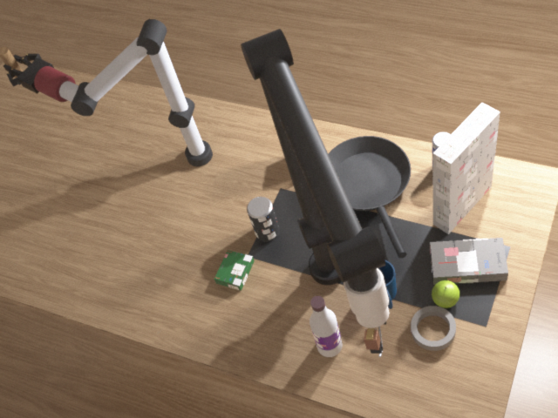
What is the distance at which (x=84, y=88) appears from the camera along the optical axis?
1865mm

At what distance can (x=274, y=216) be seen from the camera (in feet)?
6.39

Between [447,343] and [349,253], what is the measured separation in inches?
22.97

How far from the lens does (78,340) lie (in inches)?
115.68

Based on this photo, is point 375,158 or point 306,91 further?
point 306,91

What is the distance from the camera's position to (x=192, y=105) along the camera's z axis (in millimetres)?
2038

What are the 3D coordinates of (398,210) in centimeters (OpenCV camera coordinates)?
(31.0, 0.3, 199.4)

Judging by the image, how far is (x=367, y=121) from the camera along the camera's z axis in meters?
3.29

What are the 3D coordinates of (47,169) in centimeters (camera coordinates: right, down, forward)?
(-68.9, -11.8, 227.6)

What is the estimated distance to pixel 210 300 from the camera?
194.0 cm

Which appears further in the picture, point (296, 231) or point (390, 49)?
point (390, 49)

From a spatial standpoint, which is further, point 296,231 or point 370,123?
point 370,123

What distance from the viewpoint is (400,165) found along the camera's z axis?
2.05 m

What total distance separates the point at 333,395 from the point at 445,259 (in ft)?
1.40

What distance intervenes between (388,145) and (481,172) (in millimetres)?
297

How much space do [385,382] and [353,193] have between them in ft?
1.74

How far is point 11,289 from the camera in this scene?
2.06 metres
